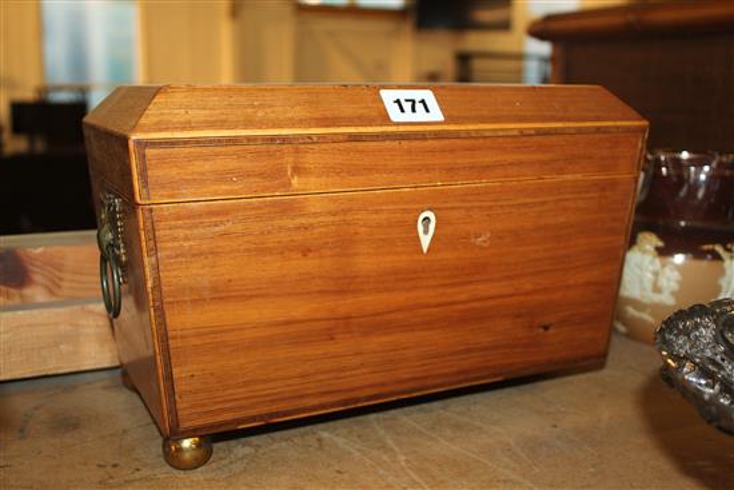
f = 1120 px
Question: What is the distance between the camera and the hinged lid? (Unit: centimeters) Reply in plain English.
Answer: In this image, the depth of the hinged lid is roughly 59.0 cm.

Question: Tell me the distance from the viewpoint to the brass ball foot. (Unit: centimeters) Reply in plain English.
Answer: Along the camera's viewing axis, the brass ball foot is 60.7 cm out.

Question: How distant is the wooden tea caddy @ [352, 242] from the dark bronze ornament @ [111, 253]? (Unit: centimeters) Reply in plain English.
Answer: The estimated distance from the wooden tea caddy @ [352, 242] to the dark bronze ornament @ [111, 253] is 13.3 cm.

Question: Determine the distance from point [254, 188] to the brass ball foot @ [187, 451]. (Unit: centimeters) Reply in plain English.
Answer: The vector from point [254, 188] to the brass ball foot @ [187, 451] has a length of 14.9 cm.

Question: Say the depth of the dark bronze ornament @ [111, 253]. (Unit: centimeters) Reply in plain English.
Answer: The range from the camera to the dark bronze ornament @ [111, 253] is 61.5 cm.

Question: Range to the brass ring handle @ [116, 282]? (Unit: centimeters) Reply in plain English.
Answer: The depth at the brass ring handle @ [116, 282] is 61.8 cm.

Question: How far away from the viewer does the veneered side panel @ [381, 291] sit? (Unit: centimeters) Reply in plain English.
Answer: In camera coordinates, the veneered side panel @ [381, 291] has a depth of 62.6 cm.

